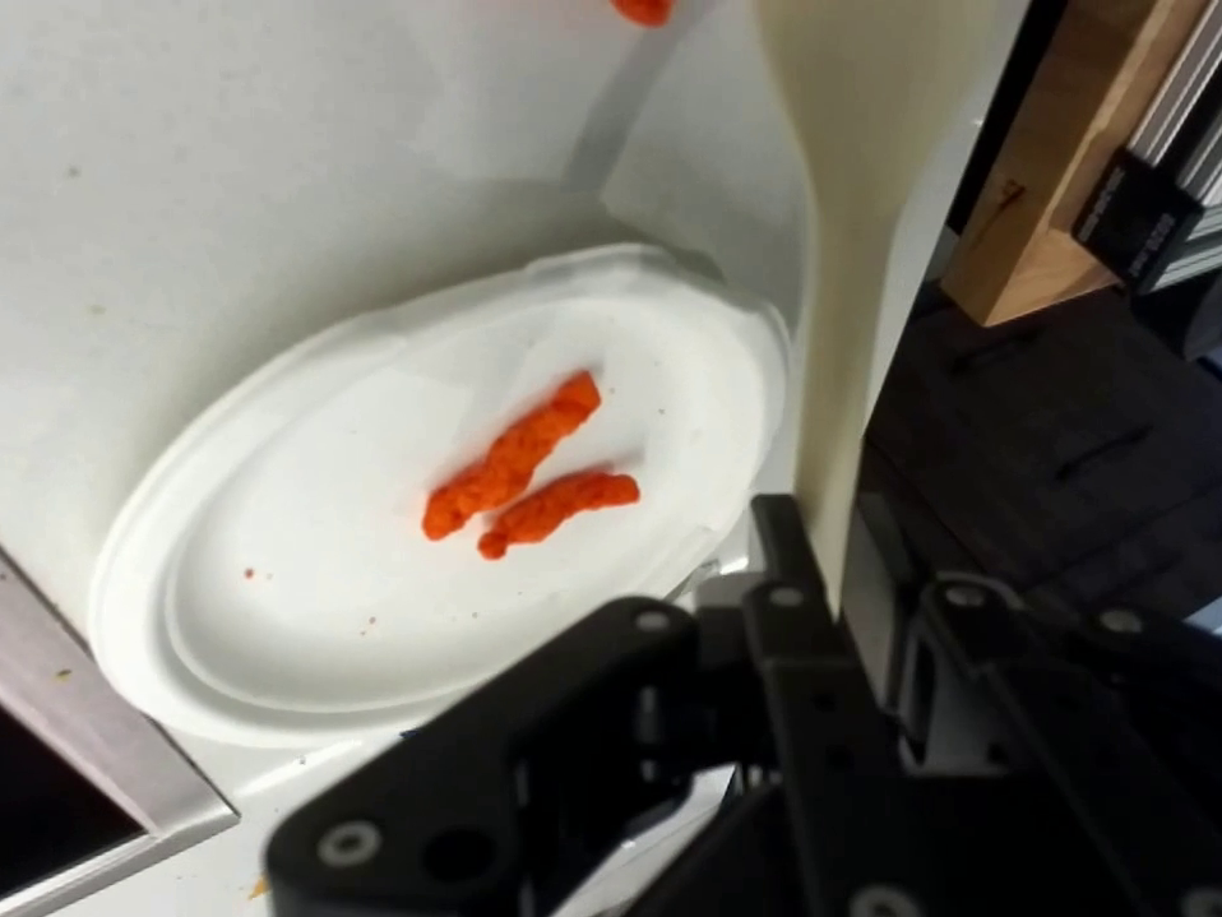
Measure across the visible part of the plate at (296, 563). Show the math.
Real size ≈ 14.0 cm
Opposite edges: (100, 666), (778, 314)
Size in the image = √((778 − 100)² + (666 − 314)²) = 764 px
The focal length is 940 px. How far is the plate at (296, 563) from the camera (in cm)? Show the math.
Distance = focal length × real size ÷ size in the image = 940 × 14.0 ÷ 764 = 17.2 cm
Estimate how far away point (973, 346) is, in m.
1.783
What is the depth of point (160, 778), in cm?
22.4
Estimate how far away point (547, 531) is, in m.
0.211
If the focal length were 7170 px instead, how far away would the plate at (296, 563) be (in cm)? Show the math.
Distance = focal length × real size ÷ size in the image = 7170 × 14.0 ÷ 764 = 131.4 cm
